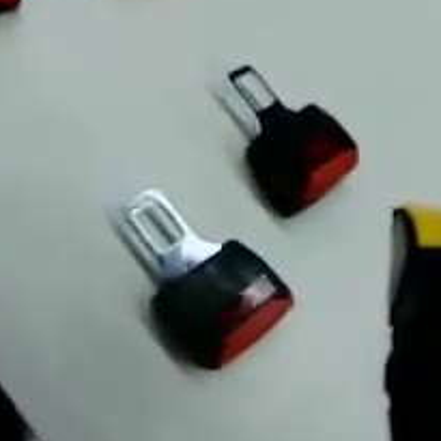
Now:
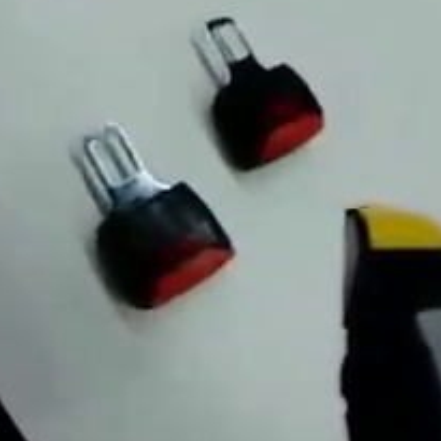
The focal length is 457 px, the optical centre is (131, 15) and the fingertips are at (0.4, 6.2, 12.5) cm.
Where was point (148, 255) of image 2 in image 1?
[210, 317]
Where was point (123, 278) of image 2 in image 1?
[188, 343]
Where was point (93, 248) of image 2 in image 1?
[151, 318]
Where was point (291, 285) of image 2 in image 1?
[350, 320]
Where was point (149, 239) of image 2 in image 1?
[209, 302]
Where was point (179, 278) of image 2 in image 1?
[243, 335]
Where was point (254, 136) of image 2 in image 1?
[294, 181]
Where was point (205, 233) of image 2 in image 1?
[264, 286]
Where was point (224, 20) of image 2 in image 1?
[245, 69]
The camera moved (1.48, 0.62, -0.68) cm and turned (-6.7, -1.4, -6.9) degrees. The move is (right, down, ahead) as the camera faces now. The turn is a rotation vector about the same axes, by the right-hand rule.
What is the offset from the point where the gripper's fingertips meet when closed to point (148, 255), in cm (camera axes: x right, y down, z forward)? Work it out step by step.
Same point in image 1: (210, 317)
Lens distortion: too large to triangulate
Depth ≈ 17.1 cm
Right of the camera ≈ 0.7 cm
Down from the camera ≈ 9.9 cm
From the fingertips = (right, down, depth) - fingertips = (0.7, 9.9, 17.1) - (0.4, 6.2, 12.5) = (0.3, 3.7, 4.6) cm
Would the fingertips close on that exact spot? no
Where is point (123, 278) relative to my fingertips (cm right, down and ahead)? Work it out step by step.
Same point in image 1: (188, 343)
Lens distortion: too large to triangulate
Depth ≈ 17.6 cm
Right of the camera ≈ -0.3 cm
Down from the camera ≈ 11.5 cm
From the fingertips = (right, down, depth) - fingertips = (-0.3, 11.5, 17.6) - (0.4, 6.2, 12.5) = (-0.7, 5.3, 5.1) cm
Would the fingertips close on that exact spot? no
